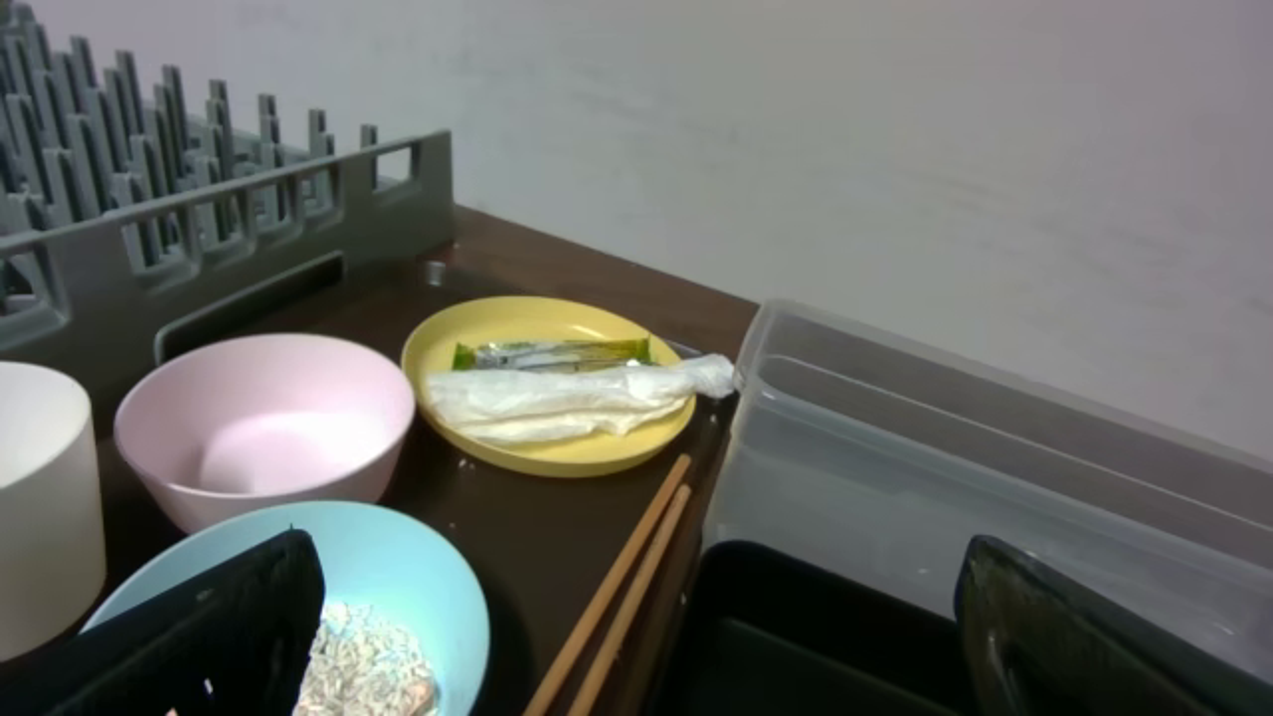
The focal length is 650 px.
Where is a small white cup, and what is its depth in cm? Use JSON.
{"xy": [50, 494], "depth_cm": 20.9}
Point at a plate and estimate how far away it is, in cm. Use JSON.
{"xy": [510, 317], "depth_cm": 48.4}
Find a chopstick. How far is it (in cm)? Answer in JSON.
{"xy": [621, 567], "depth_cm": 31.0}
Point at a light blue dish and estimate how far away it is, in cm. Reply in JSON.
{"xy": [394, 567], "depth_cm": 24.6}
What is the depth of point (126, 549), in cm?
26.8
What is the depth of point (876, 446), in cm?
26.4
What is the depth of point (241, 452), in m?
0.325
